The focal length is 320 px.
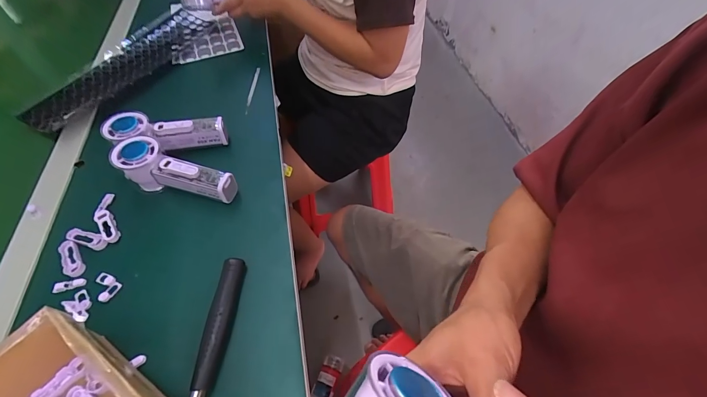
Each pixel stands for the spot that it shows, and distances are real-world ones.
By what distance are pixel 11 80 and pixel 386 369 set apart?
4.521ft

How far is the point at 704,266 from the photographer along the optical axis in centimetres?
18.0

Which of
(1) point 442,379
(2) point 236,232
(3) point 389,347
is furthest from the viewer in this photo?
(3) point 389,347

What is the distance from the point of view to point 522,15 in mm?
1242

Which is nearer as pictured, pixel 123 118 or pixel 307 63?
pixel 123 118

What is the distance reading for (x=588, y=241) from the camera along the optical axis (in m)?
0.261

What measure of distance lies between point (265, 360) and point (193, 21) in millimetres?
688

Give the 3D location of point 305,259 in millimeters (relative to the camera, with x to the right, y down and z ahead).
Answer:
(-157, 201, 1050)

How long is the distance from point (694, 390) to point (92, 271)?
0.526 m

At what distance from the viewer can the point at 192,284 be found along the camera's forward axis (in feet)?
1.204

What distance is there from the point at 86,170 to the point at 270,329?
1.220 ft

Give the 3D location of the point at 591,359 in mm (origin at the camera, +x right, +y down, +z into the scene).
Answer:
(171, 115, 230)

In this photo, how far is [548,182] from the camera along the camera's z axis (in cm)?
33.6

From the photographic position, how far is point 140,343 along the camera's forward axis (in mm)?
327

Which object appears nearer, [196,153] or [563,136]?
[563,136]

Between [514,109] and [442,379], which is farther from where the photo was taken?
[514,109]

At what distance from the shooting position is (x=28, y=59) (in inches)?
37.21

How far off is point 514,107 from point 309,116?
101.6 centimetres

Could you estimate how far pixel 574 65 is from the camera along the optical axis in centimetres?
111.5

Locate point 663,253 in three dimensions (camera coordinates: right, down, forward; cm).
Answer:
(19.6, 3.5, 20.3)

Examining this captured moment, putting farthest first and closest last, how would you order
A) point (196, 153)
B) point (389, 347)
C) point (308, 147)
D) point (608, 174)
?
1. point (308, 147)
2. point (389, 347)
3. point (196, 153)
4. point (608, 174)

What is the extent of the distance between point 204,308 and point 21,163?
1.163m

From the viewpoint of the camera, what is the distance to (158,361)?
0.317 metres
